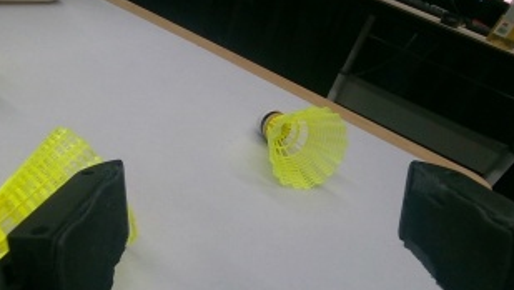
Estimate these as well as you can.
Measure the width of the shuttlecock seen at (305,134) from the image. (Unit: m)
0.060

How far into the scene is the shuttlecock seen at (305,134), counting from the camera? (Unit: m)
0.302

